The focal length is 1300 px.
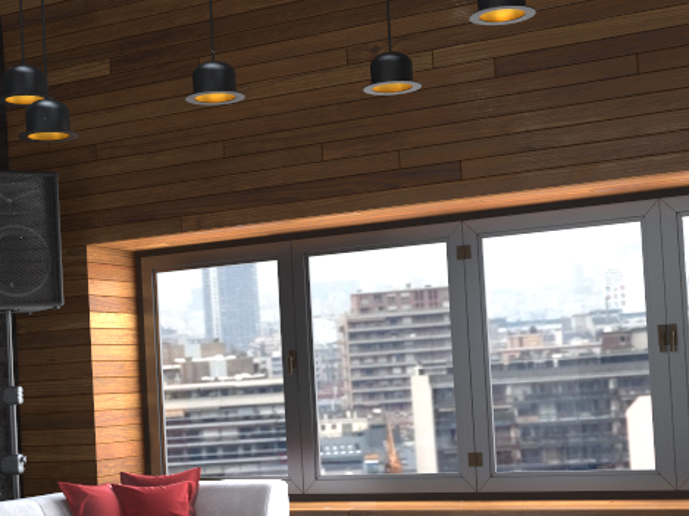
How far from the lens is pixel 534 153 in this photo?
19.5 ft

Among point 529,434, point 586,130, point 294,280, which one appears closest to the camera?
point 586,130

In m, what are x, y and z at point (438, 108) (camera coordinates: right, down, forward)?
(0.43, -0.69, 6.15)

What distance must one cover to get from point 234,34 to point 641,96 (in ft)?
6.83

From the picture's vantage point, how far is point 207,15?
6.72 m

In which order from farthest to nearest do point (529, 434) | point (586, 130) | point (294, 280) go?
1. point (294, 280)
2. point (529, 434)
3. point (586, 130)

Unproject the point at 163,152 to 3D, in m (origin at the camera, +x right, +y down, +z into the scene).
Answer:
(-0.94, -0.55, 6.78)

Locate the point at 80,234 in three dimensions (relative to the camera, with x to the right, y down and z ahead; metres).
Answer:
(-1.42, -0.13, 6.98)

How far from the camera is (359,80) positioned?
6.33 metres

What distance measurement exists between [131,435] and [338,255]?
1.56 metres

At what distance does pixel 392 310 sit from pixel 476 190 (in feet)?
3.08

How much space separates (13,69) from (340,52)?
6.75ft

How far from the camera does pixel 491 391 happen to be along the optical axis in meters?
6.43

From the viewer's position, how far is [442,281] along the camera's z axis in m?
6.58

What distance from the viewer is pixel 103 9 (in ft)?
23.0

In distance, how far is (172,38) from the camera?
6.80m

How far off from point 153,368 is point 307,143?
5.55 ft

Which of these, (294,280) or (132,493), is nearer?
(132,493)

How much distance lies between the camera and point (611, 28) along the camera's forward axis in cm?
583

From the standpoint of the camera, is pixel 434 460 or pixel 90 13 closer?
pixel 434 460

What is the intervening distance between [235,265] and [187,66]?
1098 millimetres

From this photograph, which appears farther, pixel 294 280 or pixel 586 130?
pixel 294 280

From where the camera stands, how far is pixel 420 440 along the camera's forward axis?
6570 millimetres
